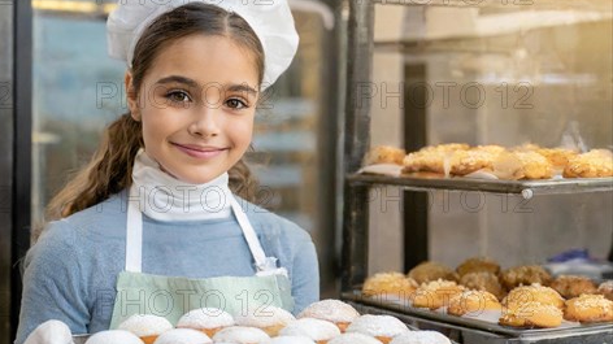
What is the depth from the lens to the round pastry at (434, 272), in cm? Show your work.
Edges: (407, 275), (453, 270)
Physical size across the view ≈ 13.2 cm
Apparent size = √((453 - 407)² + (275 - 270)²) = 46 px
Focal length ≈ 1040 px
Depth = focal length × physical size / apparent size = 1040 × 13.2 / 46 = 298.4 cm
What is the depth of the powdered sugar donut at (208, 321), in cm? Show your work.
Edges: (175, 326), (234, 320)
Physical size across the view ≈ 10.8 cm
Apparent size = √((234 - 175)² + (326 - 320)²) = 59 px
Depth = focal length × physical size / apparent size = 1040 × 10.8 / 59 = 190.4 cm
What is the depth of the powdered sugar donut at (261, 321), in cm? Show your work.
Edges: (235, 323), (295, 317)
Physical size across the view ≈ 11.0 cm
Apparent size = √((295 - 235)² + (323 - 317)²) = 60 px
Depth = focal length × physical size / apparent size = 1040 × 11.0 / 60 = 190.7 cm
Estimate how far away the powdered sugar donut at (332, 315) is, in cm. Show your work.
Edges: (297, 317), (359, 313)
Physical size across the view ≈ 11.7 cm
Apparent size = √((359 - 297)² + (317 - 313)²) = 62 px
Depth = focal length × physical size / apparent size = 1040 × 11.7 / 62 = 196.3 cm
